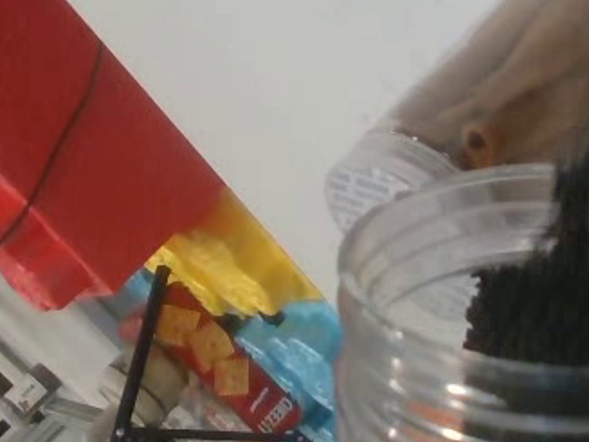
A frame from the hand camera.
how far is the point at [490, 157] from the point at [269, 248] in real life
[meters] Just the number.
0.680
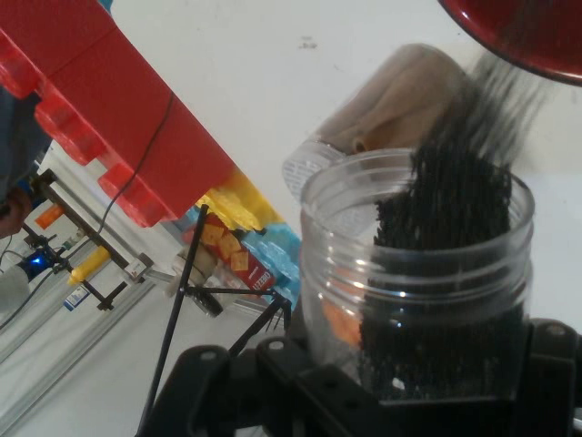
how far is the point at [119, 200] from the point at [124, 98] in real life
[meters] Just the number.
0.167
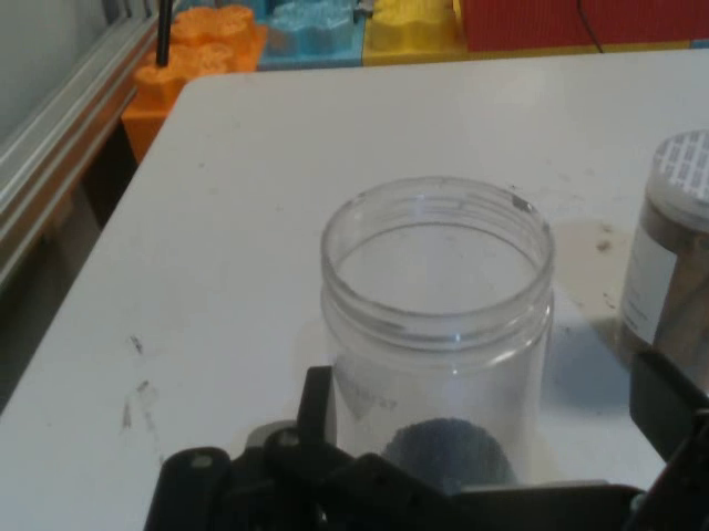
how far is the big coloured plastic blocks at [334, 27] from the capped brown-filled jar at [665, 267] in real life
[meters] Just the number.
0.687
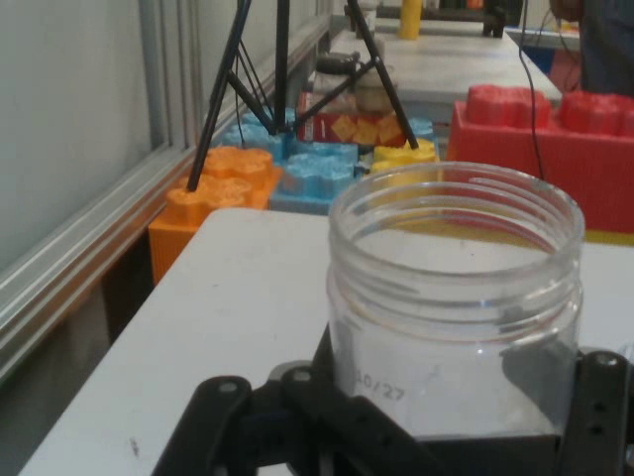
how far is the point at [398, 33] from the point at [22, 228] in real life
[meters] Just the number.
1.466
